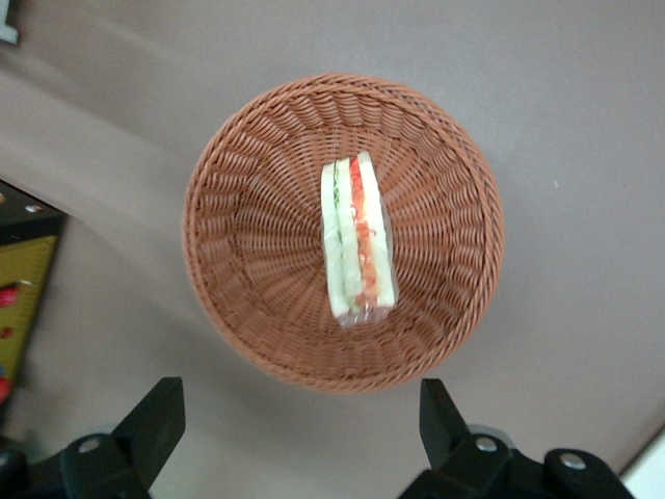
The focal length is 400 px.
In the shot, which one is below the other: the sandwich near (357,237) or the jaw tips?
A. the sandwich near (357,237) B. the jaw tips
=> B.
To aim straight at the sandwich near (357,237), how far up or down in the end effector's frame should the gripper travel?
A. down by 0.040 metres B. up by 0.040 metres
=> B.
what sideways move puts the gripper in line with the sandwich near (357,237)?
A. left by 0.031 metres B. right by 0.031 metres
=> B.
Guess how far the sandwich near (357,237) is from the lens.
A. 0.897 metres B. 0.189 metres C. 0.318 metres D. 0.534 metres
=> C.
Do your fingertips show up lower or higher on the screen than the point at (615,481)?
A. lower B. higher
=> B.
